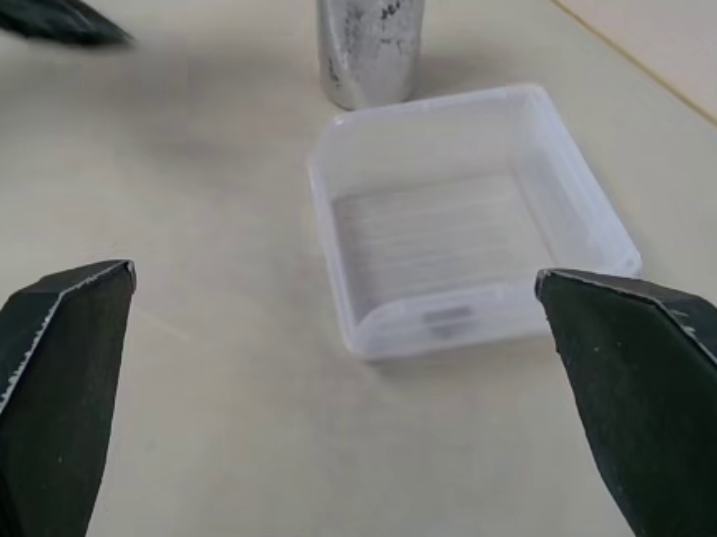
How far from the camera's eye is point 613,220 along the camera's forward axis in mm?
272

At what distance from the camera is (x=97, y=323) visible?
84 mm

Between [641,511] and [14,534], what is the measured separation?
0.069 metres

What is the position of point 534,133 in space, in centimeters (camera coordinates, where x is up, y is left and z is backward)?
(6.2, -8.0, -30.9)

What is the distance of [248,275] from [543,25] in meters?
0.234

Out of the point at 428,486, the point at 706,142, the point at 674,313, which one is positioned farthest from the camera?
the point at 706,142

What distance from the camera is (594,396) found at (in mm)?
94

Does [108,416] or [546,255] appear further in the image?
[546,255]

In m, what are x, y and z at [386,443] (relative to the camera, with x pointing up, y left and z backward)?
(-0.063, -0.010, -0.247)

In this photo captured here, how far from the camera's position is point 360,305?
0.916 ft

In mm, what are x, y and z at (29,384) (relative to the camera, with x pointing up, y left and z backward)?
(-12, 32, -62)

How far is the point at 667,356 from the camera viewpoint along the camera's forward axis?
0.077 m

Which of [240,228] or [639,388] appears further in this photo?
[240,228]

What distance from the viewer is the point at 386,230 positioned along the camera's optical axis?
0.302m

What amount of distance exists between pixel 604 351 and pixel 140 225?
0.251 metres

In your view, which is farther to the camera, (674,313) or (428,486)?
(428,486)

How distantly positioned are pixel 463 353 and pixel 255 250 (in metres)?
0.101

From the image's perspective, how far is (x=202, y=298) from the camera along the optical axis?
28.1cm

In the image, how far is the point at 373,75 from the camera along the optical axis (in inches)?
12.65

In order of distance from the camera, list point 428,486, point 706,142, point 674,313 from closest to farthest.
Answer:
point 674,313 < point 428,486 < point 706,142

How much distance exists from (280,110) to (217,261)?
100mm

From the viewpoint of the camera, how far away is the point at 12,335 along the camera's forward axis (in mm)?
67

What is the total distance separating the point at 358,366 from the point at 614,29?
0.256 m
